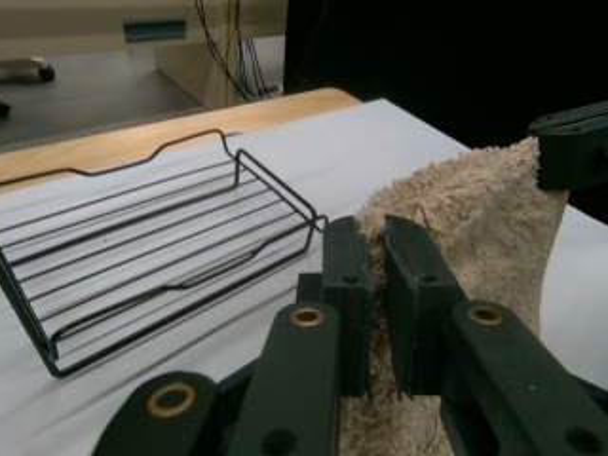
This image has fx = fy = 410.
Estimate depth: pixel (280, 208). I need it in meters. The camera is 0.398 meters from pixel (280, 208).
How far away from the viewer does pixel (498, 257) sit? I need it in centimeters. The camera is 15.2 centimeters from pixel (498, 257).
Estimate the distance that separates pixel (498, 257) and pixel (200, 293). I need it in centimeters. Estimated: 22.0 centimeters.
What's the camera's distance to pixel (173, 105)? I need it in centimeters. It's about 180.2 centimeters away.
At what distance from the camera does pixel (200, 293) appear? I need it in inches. Roughly 12.2 inches from the viewpoint.
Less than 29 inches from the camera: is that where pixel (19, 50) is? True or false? False.
